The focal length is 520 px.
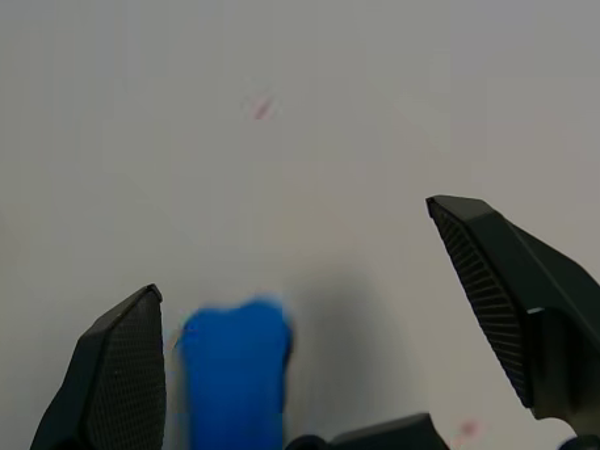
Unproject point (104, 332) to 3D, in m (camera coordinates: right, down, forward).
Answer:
(-0.040, 0.022, 0.103)

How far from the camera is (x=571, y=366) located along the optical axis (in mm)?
82

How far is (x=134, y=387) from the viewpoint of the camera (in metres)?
0.104

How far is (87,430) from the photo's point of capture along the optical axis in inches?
3.22

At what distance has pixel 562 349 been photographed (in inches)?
3.25

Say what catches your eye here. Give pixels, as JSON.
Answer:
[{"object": "eraser", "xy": [233, 362]}]

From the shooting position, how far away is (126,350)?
0.345ft

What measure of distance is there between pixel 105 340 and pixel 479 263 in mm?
74

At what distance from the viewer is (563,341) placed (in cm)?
8.2

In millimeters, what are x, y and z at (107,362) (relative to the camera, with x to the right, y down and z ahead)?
(-36, 26, 95)

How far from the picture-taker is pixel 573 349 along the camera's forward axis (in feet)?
0.261

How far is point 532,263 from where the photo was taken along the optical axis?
9.0 cm
